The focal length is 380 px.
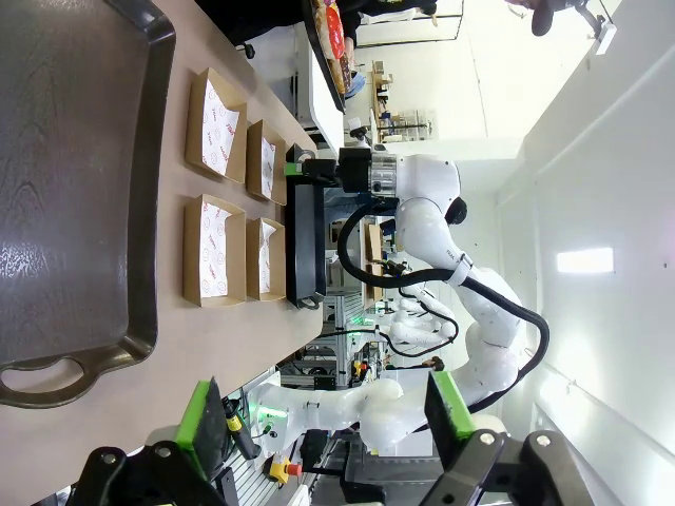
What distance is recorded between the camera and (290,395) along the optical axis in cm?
103.2

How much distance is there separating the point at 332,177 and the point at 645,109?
2.19 m

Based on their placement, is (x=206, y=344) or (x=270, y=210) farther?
(x=270, y=210)

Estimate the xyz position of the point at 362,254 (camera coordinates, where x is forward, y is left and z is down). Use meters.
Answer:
(2.598, -0.215, -0.042)

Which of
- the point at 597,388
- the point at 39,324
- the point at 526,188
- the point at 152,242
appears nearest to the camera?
the point at 39,324

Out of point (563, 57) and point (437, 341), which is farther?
point (563, 57)

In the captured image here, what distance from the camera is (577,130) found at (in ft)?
8.62

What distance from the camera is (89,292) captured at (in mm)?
303

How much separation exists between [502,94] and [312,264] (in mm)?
4538

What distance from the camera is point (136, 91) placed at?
1.217ft

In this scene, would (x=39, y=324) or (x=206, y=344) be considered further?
(x=206, y=344)

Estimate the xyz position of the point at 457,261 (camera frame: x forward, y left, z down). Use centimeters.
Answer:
(63.7, -21.8, 0.2)

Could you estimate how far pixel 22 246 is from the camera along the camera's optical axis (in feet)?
0.76

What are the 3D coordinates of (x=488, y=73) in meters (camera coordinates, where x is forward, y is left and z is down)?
(4.339, -2.084, -2.472)

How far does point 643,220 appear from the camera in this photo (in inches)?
70.67

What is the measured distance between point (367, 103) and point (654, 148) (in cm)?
362.8

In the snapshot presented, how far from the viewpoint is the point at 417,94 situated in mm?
4633

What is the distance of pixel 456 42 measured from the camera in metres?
4.43

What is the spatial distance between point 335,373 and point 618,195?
2.38m

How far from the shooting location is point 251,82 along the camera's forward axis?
0.69 meters

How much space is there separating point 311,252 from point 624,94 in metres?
2.36

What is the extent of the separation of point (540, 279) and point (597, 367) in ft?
4.96

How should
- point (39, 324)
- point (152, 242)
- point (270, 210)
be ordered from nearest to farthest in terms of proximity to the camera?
point (39, 324) < point (152, 242) < point (270, 210)
